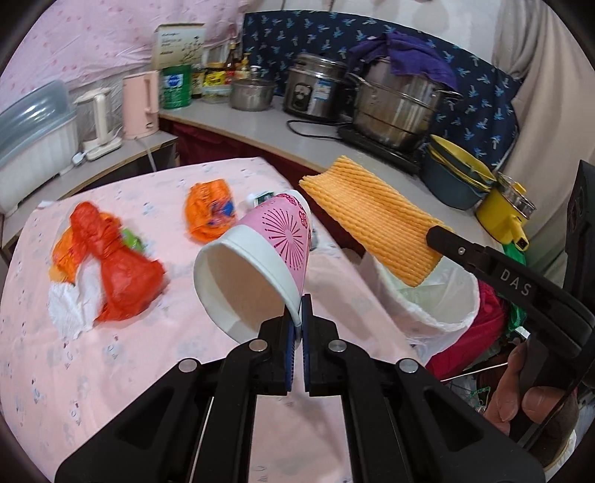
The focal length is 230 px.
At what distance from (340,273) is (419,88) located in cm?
54.0

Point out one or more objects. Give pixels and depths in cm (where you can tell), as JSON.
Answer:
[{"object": "pink paper cup", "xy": [260, 256], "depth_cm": 9.6}, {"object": "worktop", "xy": [112, 372]}]

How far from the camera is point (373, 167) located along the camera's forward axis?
0.570 meters

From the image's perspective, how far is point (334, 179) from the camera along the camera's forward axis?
0.205 meters

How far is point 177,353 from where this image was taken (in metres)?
0.203

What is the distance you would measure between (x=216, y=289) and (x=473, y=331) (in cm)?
85.2

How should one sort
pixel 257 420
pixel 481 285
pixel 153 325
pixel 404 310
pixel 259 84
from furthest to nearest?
1. pixel 259 84
2. pixel 481 285
3. pixel 404 310
4. pixel 153 325
5. pixel 257 420

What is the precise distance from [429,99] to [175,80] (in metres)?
0.864

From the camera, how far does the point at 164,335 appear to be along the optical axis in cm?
21.2

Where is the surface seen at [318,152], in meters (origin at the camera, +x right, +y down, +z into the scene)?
(0.052, -0.226, 0.556)

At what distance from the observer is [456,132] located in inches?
26.92

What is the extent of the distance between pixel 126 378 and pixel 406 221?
0.324m

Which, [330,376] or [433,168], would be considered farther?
[433,168]

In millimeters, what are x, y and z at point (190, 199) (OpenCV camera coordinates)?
(-179, -69, 348)

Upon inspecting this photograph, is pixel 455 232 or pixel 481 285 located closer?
pixel 455 232

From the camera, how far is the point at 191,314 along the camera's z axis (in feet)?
0.785

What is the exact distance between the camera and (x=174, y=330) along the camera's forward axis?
220 millimetres

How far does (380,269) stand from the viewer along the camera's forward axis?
1.067ft
